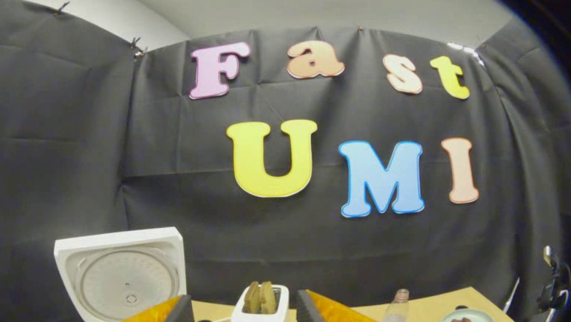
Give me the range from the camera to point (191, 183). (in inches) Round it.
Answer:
36 inches
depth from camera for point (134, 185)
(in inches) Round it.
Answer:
36 inches
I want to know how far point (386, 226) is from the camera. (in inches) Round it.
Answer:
34 inches
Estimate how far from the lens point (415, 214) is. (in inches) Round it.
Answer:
33 inches
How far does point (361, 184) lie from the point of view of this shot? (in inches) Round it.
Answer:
35 inches
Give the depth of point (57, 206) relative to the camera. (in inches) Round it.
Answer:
22 inches
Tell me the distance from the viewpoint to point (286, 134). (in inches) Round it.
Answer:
37 inches
